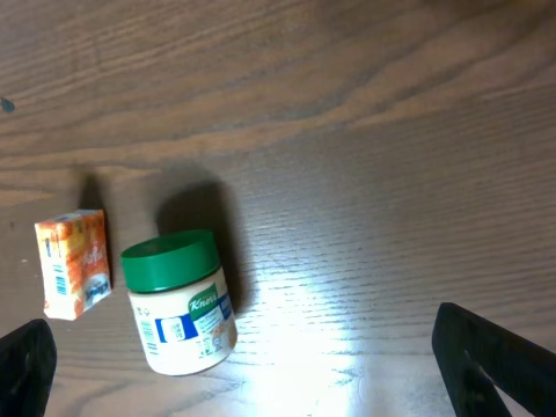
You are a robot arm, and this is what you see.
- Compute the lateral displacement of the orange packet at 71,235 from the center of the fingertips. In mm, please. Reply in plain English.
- Taken left-right from the claw, the orange packet at 71,235 is located 121 mm to the left.
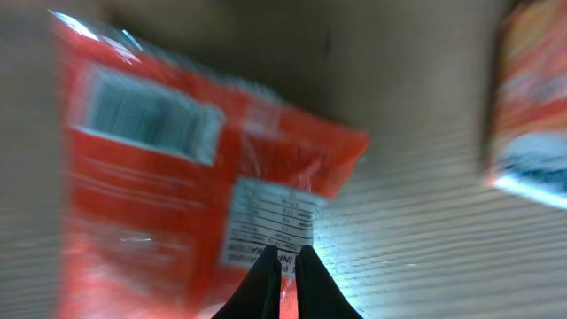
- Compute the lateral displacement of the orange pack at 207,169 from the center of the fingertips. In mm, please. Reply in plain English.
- Taken left-right from the claw, the orange pack at 207,169 is located 33 mm to the left.
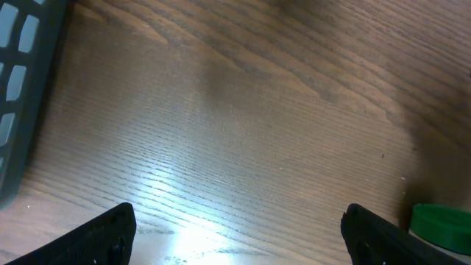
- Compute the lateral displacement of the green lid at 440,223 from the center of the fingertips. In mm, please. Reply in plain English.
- Taken left-right from the claw, the green lid at 440,223 is located 194 mm to the right.
